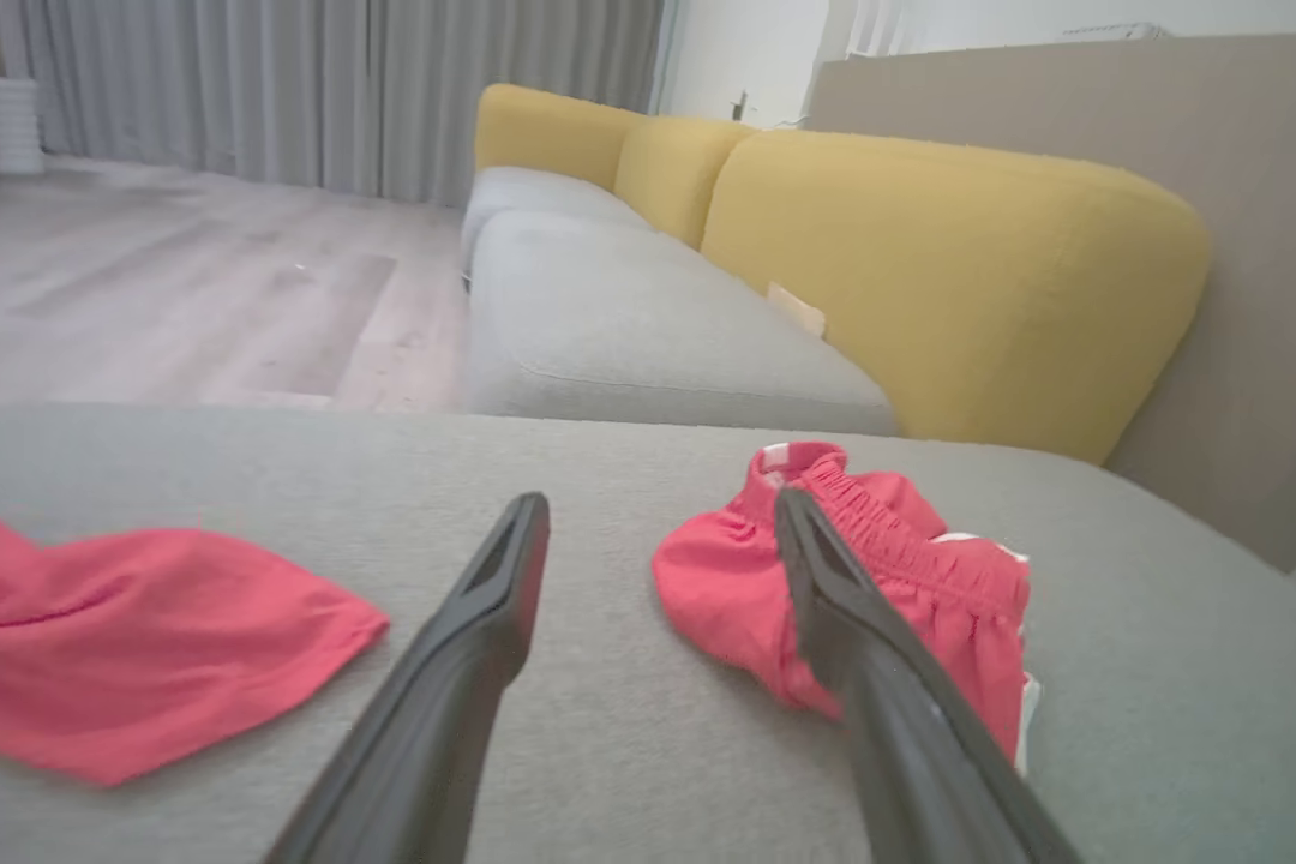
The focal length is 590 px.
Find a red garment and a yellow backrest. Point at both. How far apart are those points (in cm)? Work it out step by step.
Red garment: pixel (107, 649), depth ≈ 17.7 cm
Yellow backrest: pixel (997, 268), depth ≈ 73.1 cm
Gap across the image ≈ 67.4 cm
Depth gap = 73.1 - 17.7 = 55.4 cm
Straight-line distance = sqrt(gap across the image^2 + depth gap^2) = sqrt(67.4^2 + 55.4^2) = 87.2 cm
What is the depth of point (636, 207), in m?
2.26
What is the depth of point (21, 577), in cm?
17.8
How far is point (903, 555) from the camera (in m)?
0.22
